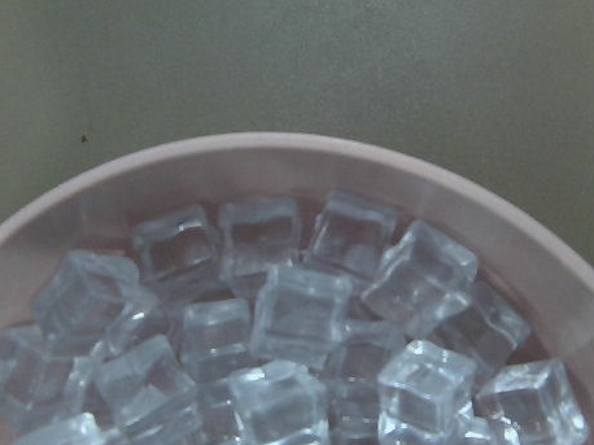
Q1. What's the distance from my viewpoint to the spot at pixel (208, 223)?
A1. 19.9 cm

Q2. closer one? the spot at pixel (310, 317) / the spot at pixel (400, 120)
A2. the spot at pixel (310, 317)

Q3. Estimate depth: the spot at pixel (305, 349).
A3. 18.9 cm

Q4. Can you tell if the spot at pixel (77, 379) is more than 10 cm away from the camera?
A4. yes

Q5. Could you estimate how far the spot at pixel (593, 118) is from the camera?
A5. 21.7 cm

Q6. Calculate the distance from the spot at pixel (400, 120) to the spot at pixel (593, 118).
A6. 7.2 cm

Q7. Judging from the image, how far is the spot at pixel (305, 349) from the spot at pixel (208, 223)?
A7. 5.2 cm

